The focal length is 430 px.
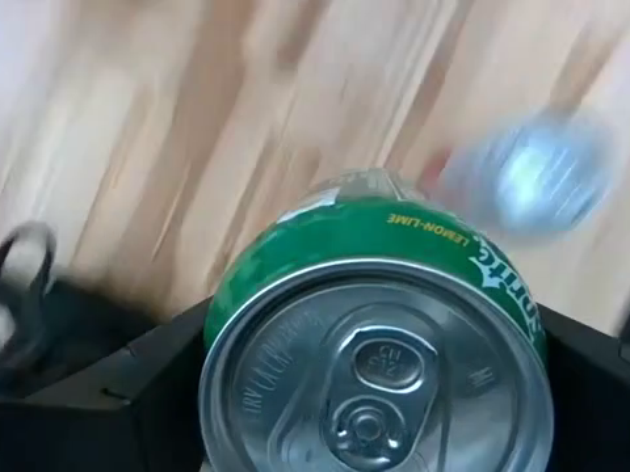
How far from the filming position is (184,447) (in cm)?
7.7

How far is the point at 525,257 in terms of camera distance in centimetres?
31.8

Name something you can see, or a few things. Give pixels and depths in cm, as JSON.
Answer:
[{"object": "green can", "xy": [378, 354], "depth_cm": 7.0}]

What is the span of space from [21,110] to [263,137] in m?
0.169

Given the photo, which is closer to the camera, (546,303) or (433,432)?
(433,432)

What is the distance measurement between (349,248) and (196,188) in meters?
0.255

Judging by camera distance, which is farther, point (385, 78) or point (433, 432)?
point (385, 78)

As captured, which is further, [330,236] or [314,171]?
[314,171]

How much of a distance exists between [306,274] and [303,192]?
0.242 metres

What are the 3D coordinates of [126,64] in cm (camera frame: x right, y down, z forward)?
(-13.2, -12.0, 30.0)

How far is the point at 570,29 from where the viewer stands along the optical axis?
12.19 inches

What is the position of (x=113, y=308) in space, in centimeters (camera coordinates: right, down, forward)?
(-14.4, 5.2, 30.4)

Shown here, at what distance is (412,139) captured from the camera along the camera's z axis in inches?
12.18

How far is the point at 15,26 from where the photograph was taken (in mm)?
295

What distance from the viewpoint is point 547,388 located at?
6.8 centimetres

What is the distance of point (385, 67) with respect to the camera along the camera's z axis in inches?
12.04

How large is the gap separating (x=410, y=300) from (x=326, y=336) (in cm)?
1.5

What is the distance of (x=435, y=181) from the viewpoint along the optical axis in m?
0.312
